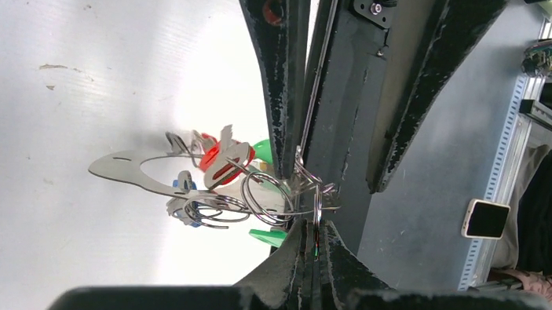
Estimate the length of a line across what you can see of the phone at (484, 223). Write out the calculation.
True span ≈ 7.9 cm
Opposite edges: (481, 238), (489, 202)
Span in pixels = √((489 - 481)² + (238 - 202)²) = 37 px
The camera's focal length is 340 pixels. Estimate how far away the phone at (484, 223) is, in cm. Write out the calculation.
Depth = focal length · true span / span in pixels = 340 · 7.9 / 37 = 72.6 cm
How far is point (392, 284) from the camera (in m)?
0.598
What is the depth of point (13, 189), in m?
0.273
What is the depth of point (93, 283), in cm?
32.3
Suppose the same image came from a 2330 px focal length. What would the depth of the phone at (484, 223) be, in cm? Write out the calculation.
Depth = focal length · true span / span in pixels = 2330 · 7.9 / 37 = 497.5 cm
